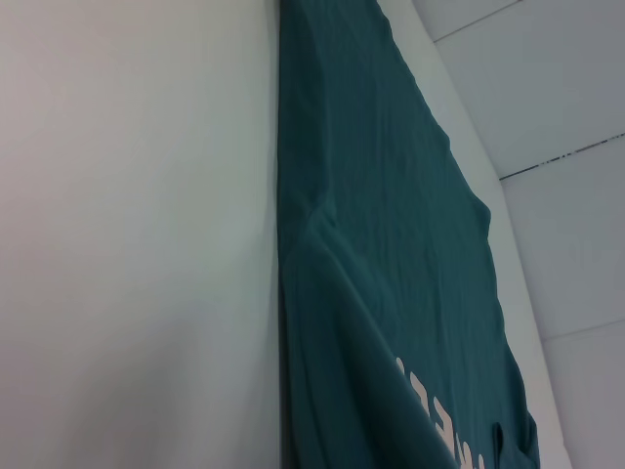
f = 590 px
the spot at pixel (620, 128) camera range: 47 in
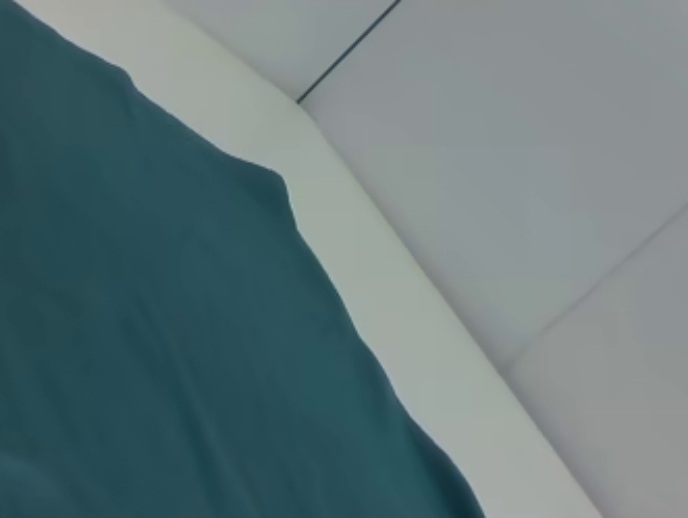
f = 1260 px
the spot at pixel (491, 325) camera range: 44 in
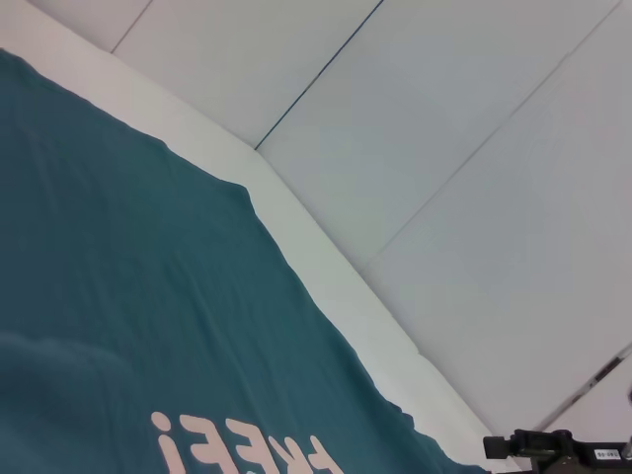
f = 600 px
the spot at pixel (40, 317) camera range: 14 in
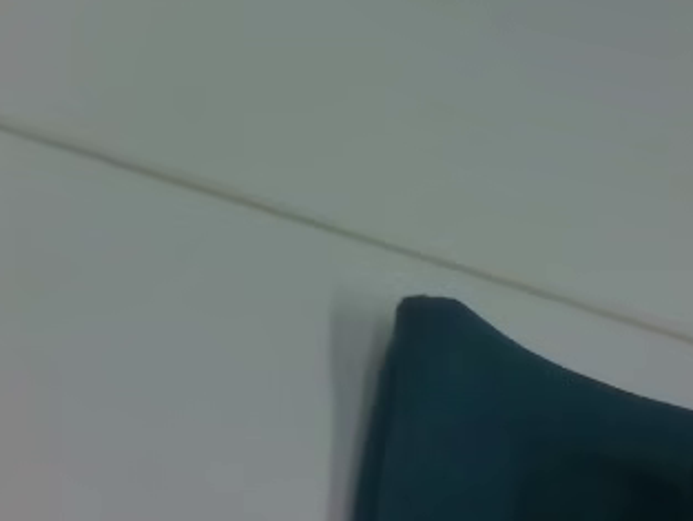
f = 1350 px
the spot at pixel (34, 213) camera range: 11 in
